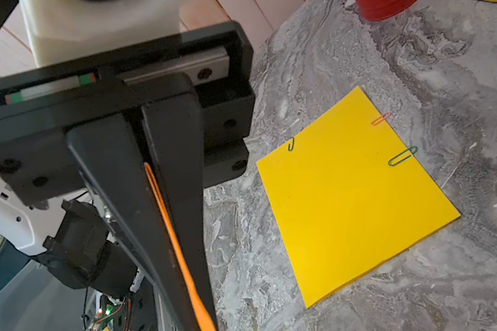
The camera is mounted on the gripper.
If one sentence says the red clip is not left of centre and another says the red clip is not right of centre, which sentence is correct, the first or the second?
the first

Suppose the image is a map with north at the bottom. Is the red clip north of the yellow document?
no

If you spun the picture half a turn, which of the red clip or the yellow document would sit higher in the frame?
the yellow document

